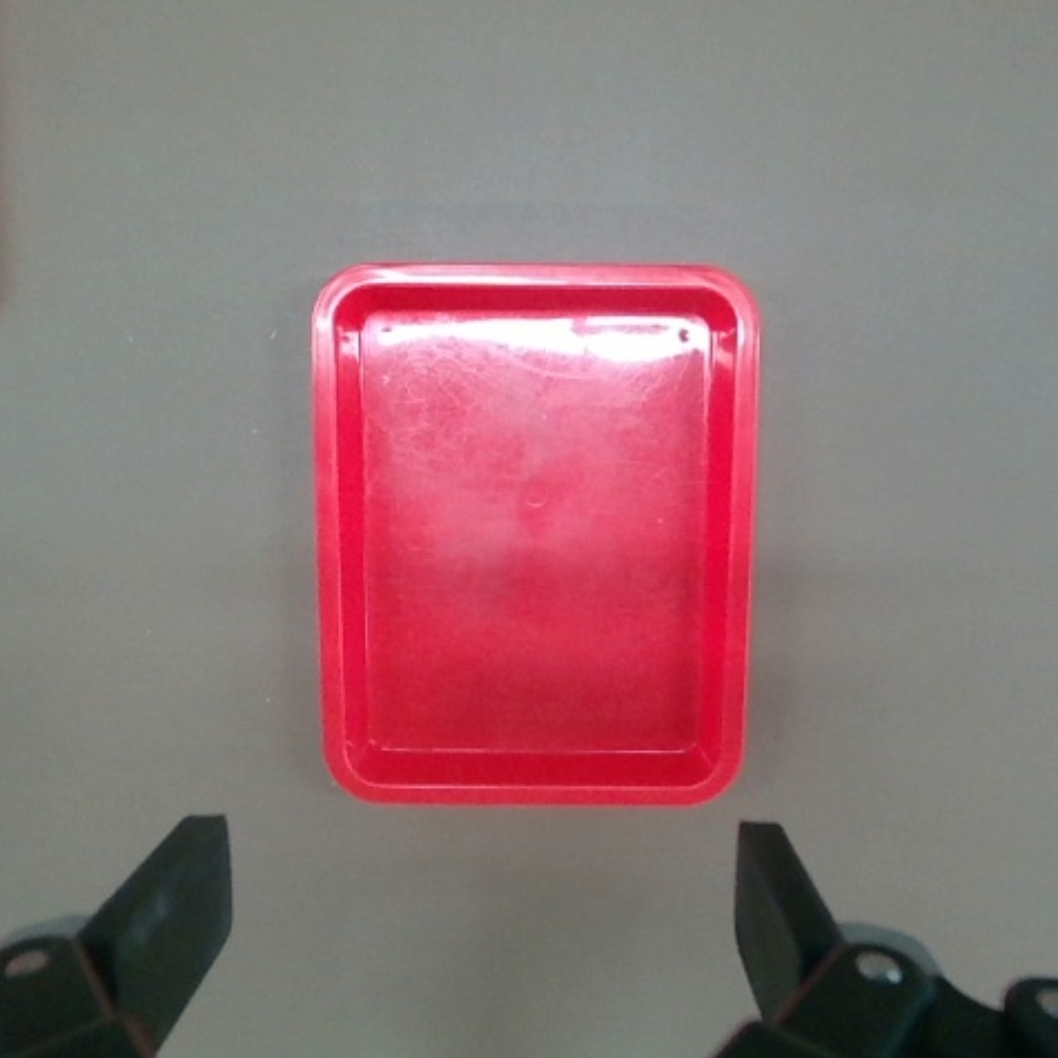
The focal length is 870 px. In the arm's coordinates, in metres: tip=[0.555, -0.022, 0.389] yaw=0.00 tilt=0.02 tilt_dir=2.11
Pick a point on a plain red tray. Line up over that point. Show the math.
Plain red tray: pixel (535, 433)
Where the gripper would land: (532, 558)
Gap right in the picture ≈ 0.004 m
Gap up in the picture ≈ 0.080 m
Picture right, in the arm's axes = (cos(yaw), sin(yaw)) = (cos(0.00), sin(0.00)) = (1.000, 0.000)
Picture up, in the arm's axes = (-sin(yaw), cos(yaw)) = (0.000, 1.000)
Move = gap right × picture right + gap up × picture up = 0.004 × (1.000, 0.000) + 0.080 × (0.000, 1.000) = (0.004, 0.080) m
Goal = tip + move = (0.555, -0.022) + (0.004, 0.080) = (0.559, 0.058) m
Length of the move = √(0.004² + 0.080²) = 0.080 m
Already lined up (within 0.02 m)? 0.080 ≥ 0.02, so no
